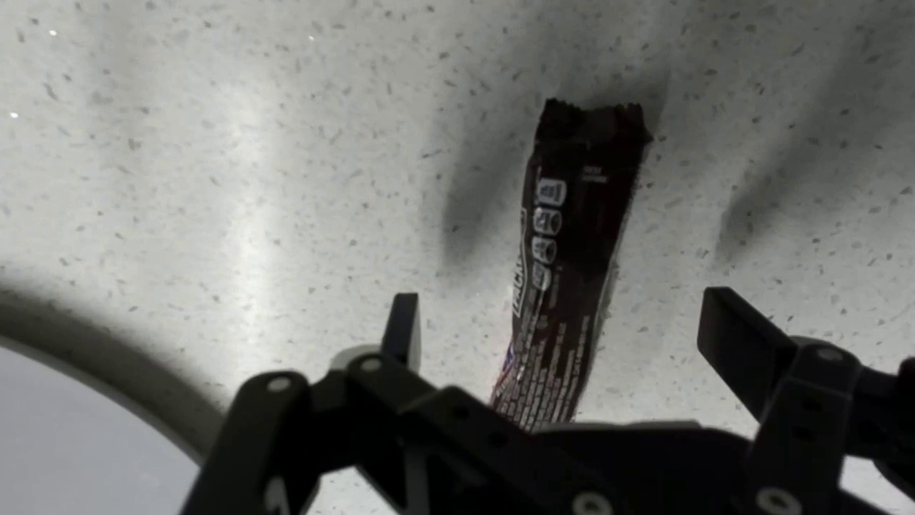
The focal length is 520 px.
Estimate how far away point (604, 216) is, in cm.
14.7
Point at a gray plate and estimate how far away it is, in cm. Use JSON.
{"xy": [71, 436], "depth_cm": 21.1}
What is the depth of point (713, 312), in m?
0.153
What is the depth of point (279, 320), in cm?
19.1
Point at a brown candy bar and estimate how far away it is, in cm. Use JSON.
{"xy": [572, 251], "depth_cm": 14.9}
